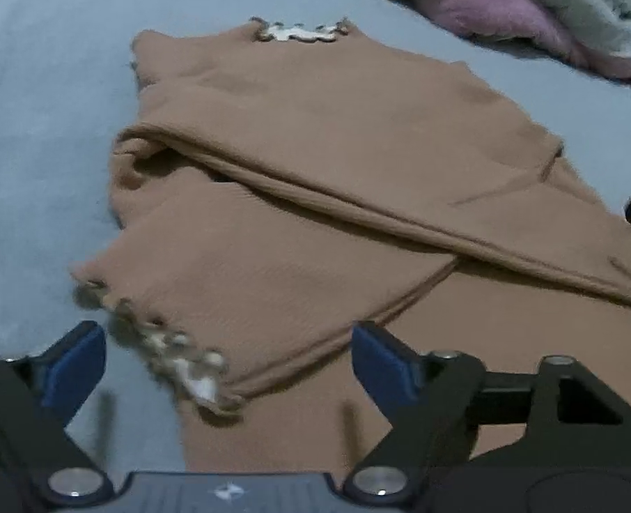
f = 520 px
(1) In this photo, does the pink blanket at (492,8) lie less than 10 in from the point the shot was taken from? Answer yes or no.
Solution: No
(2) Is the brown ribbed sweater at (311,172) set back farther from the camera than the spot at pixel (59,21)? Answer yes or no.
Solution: No
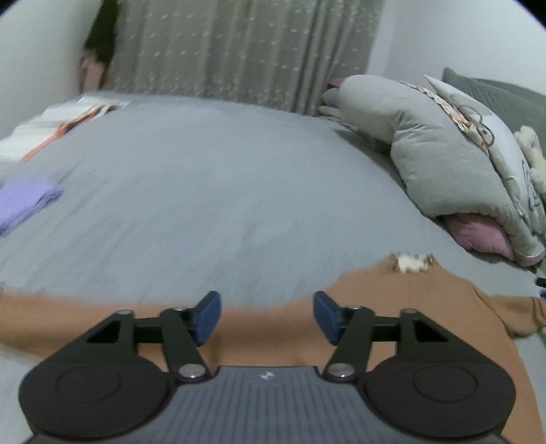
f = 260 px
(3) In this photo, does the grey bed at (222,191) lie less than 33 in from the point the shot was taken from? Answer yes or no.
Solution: Yes
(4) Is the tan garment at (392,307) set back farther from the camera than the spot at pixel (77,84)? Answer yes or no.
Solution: No
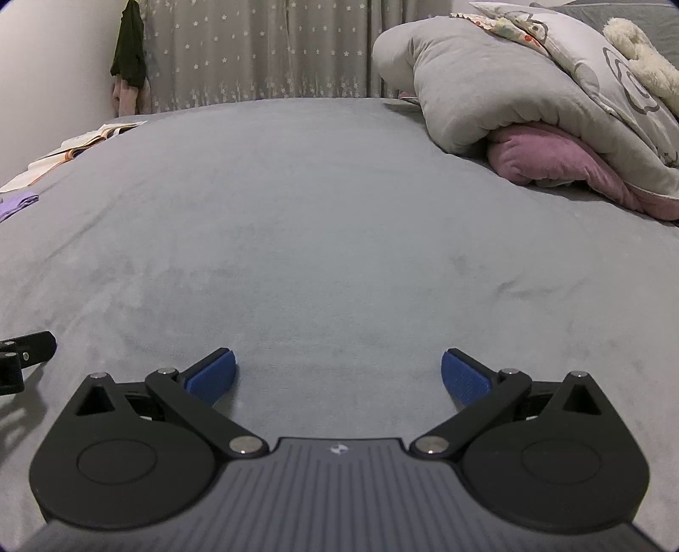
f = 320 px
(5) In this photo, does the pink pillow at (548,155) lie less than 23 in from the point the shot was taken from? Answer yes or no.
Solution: Yes
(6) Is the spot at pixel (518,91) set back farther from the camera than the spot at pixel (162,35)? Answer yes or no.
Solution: No
